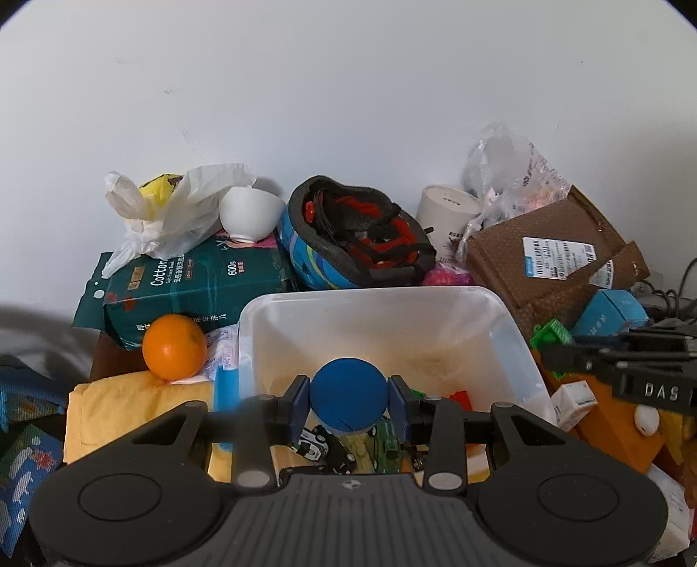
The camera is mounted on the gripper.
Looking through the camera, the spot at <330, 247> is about 41 cm away.
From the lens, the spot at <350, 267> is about 43 cm away.
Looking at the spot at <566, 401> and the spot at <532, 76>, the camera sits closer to the spot at <566, 401>.
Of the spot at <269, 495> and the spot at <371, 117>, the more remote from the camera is the spot at <371, 117>.
